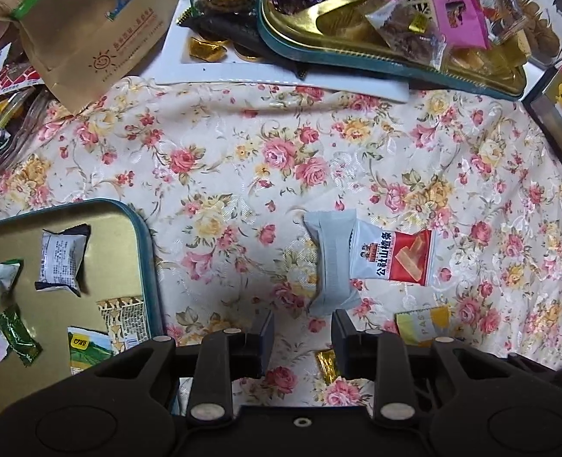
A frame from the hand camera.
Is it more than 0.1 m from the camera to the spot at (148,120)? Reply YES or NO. YES.
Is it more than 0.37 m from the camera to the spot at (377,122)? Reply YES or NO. NO.
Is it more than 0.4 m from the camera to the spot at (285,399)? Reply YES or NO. NO.
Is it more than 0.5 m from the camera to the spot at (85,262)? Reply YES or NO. NO.
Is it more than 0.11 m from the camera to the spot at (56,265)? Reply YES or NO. YES.
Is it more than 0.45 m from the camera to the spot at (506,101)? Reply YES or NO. NO.
